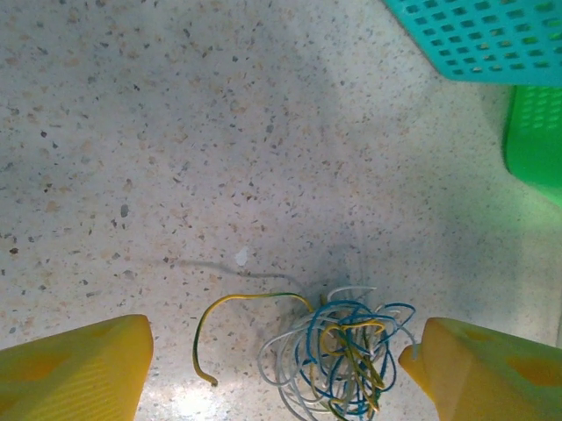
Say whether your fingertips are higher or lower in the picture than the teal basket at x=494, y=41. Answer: Lower
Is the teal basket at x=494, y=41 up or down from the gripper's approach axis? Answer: Up
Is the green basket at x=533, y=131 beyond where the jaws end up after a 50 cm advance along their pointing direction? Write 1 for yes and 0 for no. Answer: 0
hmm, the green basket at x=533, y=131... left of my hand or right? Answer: Right
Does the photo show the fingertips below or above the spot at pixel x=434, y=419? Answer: Above
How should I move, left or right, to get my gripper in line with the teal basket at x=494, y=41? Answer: Right
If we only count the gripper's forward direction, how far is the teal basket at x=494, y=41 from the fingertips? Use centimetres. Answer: 16.1 cm
